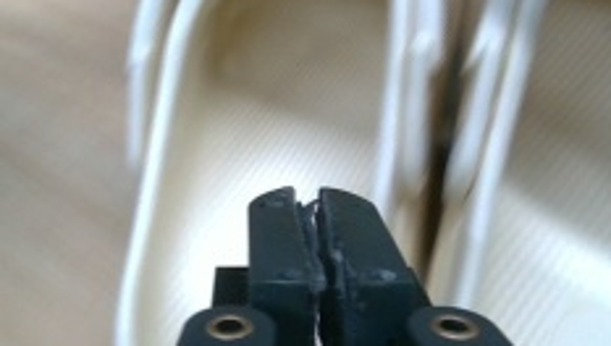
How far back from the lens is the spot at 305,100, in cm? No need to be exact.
25cm.
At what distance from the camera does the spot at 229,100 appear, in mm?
253mm.
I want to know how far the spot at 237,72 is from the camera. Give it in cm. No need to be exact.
25cm.
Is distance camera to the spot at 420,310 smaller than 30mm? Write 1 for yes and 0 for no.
0
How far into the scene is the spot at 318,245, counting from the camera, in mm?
96mm.
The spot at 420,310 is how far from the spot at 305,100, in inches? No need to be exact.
7in.
